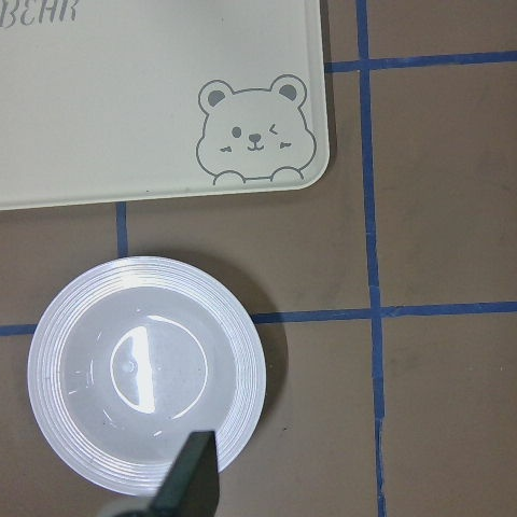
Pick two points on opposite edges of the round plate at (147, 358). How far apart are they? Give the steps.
Physical span ≈ 22.1 cm
Opposite edges: (33, 410), (256, 335)
Span in the image = sqrt((256 - 33)^2 + (410 - 335)^2) = 235 px
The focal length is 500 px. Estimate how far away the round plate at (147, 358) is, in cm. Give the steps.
Distance = focal length * physical span / span in the image = 500 * 22.1 / 235 = 47.0 cm
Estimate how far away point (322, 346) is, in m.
0.486
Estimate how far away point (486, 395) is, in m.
0.480
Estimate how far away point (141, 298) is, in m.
0.470
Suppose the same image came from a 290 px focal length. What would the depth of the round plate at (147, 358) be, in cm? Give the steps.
Distance = focal length * physical span / span in the image = 290 * 22.1 / 235 = 27.3 cm
